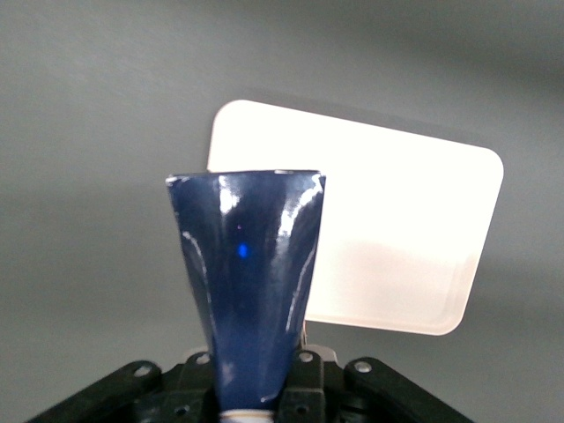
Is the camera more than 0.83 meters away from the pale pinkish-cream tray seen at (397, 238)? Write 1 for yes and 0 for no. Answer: 0
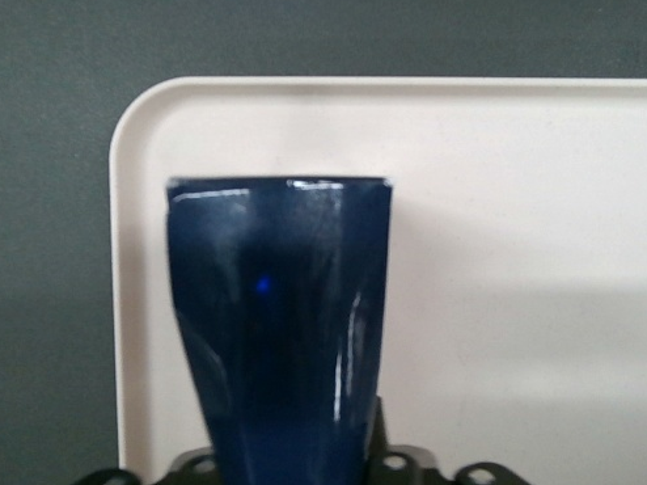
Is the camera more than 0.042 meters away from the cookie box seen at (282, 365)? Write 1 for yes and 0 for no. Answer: 1
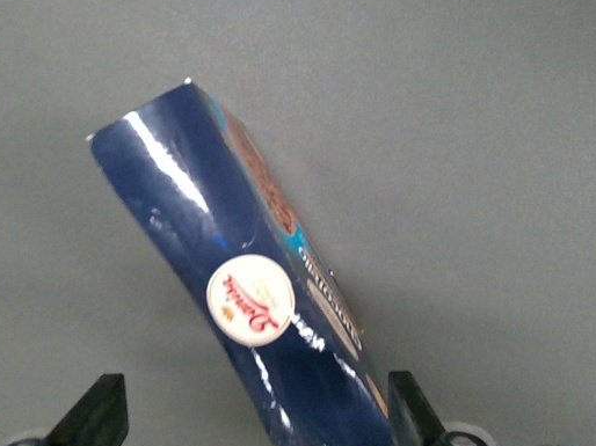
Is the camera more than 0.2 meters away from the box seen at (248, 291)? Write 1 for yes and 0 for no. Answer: 0
